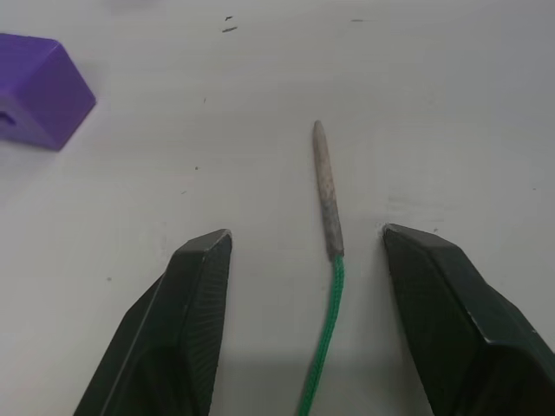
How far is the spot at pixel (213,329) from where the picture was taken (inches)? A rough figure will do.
~3 in
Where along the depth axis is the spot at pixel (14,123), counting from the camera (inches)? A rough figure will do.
~5 in
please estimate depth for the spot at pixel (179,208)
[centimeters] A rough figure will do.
~11 cm
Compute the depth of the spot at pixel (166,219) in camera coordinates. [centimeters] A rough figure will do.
~11 cm
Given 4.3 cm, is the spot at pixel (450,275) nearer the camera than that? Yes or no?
No
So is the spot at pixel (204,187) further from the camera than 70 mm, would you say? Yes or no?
Yes
